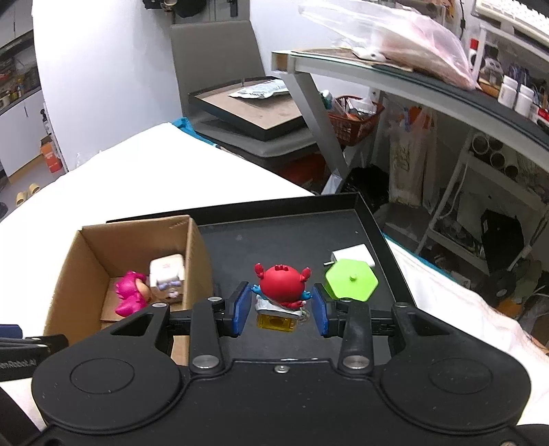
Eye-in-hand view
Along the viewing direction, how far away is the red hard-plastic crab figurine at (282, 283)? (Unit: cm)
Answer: 12 centimeters.
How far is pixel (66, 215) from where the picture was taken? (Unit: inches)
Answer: 16 inches.
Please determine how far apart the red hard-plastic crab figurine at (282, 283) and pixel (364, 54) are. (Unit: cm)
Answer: 37 centimeters.
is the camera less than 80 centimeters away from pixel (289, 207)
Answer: Yes.
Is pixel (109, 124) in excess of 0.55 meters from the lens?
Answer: Yes.
